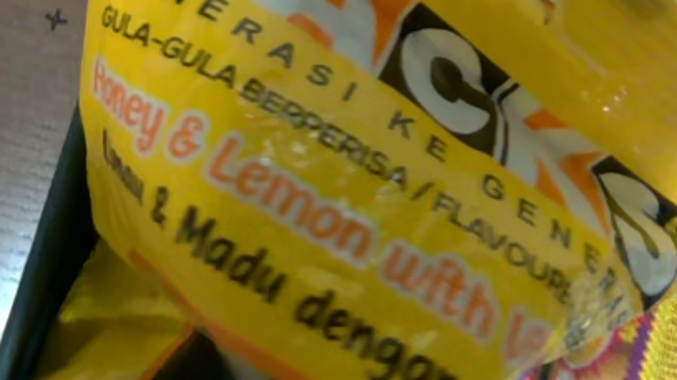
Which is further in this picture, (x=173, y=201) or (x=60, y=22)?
(x=60, y=22)

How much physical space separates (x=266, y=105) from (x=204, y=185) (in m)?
0.01

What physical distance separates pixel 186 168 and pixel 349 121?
19 mm

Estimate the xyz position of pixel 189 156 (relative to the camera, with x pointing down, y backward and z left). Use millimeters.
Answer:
(-4, -60, 17)

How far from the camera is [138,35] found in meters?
0.06

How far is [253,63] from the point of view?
62 mm

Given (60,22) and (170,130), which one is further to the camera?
(60,22)

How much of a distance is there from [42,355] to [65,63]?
8.9cm

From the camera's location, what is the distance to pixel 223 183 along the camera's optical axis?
0.194 ft

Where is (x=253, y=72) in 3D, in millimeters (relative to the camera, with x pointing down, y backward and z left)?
(-14, -62, 10)

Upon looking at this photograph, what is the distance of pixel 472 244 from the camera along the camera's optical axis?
6.4 centimetres

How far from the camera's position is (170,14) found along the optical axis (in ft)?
0.21

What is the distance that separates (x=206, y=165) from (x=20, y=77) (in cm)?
11.7

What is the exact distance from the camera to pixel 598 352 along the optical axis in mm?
148

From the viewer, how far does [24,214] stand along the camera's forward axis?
0.15 metres

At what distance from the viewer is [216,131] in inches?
2.36

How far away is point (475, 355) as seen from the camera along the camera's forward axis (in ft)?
0.21

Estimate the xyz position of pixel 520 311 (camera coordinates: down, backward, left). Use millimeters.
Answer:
(14, -66, -20)

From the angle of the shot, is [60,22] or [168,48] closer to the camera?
[168,48]

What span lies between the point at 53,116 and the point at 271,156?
11.8cm
